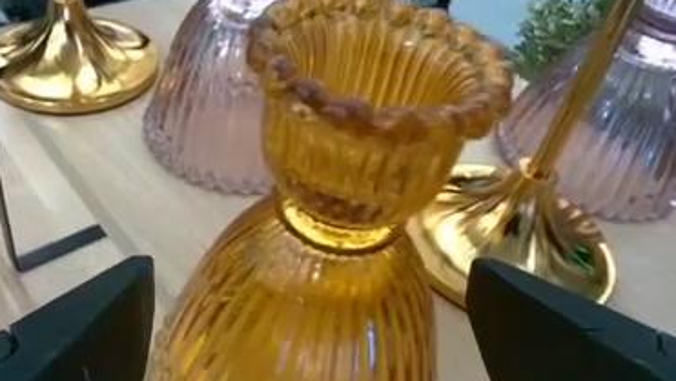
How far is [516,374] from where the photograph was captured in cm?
9.6

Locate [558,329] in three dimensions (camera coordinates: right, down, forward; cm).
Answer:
(3.0, 1.9, 8.5)

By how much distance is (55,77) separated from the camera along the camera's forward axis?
20.4cm

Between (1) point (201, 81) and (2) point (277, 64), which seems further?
(1) point (201, 81)

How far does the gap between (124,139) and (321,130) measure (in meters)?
0.141

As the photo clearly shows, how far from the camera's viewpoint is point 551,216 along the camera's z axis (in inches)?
7.04

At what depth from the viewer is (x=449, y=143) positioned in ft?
0.273

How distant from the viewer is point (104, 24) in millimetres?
236

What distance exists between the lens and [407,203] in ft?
0.301

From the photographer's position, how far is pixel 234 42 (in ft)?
0.567

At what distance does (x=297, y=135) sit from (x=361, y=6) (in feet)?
0.090

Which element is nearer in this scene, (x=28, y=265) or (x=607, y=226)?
(x=607, y=226)

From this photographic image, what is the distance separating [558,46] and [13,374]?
1.135 ft

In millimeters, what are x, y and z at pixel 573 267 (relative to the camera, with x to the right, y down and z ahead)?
(67, 22, 180)

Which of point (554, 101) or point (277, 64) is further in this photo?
point (554, 101)

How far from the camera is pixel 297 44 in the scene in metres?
0.089

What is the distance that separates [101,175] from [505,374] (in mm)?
142

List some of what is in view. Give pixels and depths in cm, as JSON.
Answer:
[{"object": "upright amber holder", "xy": [314, 301], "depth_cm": 10.2}]
